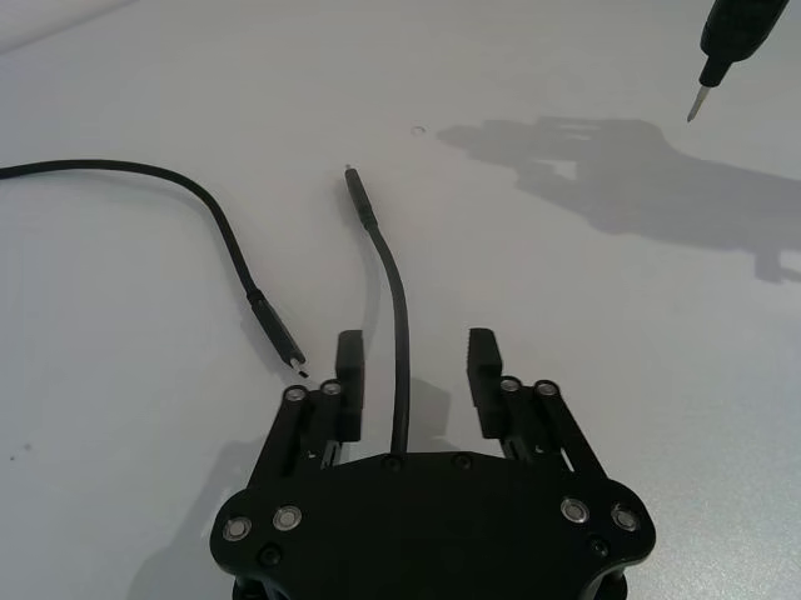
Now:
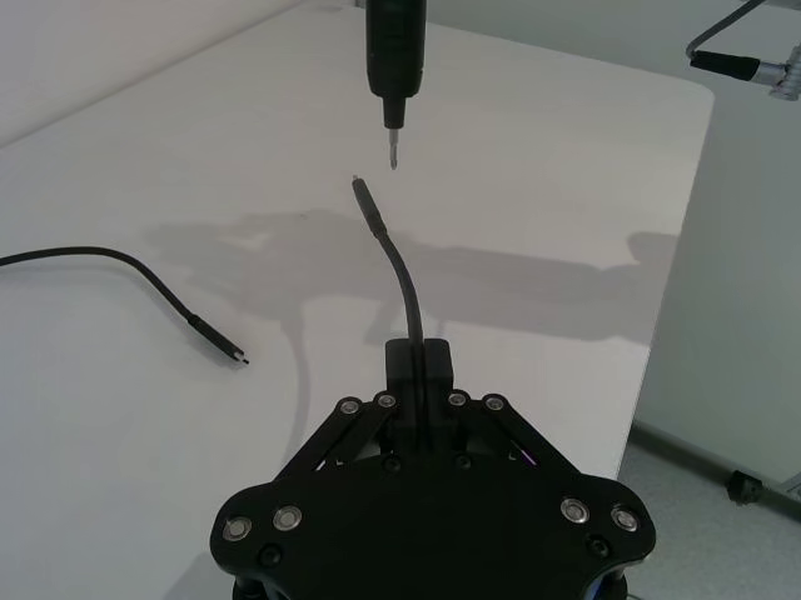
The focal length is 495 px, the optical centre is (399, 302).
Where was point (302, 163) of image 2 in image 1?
[416, 67]
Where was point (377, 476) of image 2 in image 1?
on the gripper
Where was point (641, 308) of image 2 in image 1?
out of view
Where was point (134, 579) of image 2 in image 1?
hidden
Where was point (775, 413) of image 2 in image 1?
out of view
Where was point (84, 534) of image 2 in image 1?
[157, 480]
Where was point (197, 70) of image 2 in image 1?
out of view
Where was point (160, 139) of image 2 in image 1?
[253, 30]
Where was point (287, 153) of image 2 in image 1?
[398, 55]
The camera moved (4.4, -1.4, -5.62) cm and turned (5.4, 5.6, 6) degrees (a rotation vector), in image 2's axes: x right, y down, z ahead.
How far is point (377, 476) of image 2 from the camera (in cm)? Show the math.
Match in image 1: it moves with the camera, so can't triangulate
Depth ≈ 10.4 cm
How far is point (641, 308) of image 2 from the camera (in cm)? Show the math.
Match in image 1: out of view, so can't triangulate
Depth ≈ 30.7 cm
